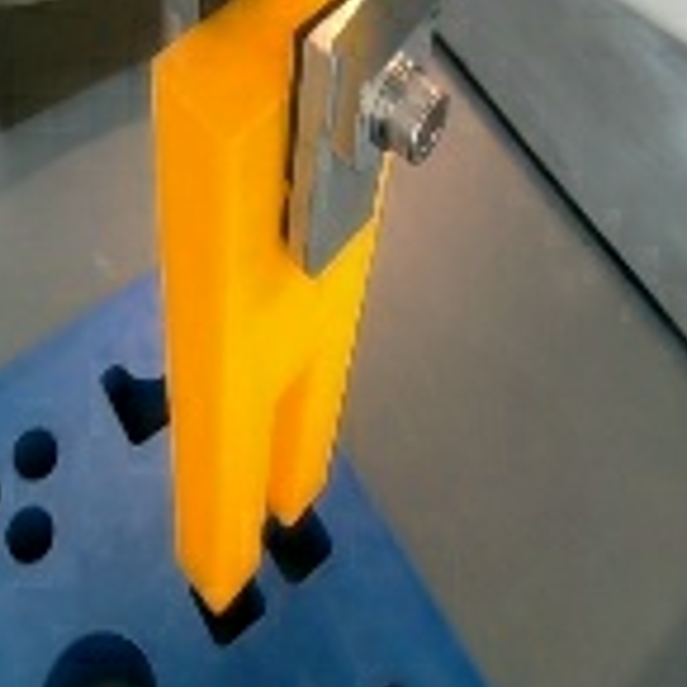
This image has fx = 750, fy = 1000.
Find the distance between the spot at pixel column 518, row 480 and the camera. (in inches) About 15.1 inches from the camera.
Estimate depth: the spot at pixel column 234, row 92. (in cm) About 11.4 centimeters.
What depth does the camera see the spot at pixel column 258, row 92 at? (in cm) Around 11.5 centimeters.
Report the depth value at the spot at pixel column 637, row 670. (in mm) The spot at pixel column 637, row 670 sits about 353 millimeters away.
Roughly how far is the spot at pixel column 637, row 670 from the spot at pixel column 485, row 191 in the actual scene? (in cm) Straight line: 21.4 centimeters.
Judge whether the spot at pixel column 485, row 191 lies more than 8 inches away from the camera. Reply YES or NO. YES.
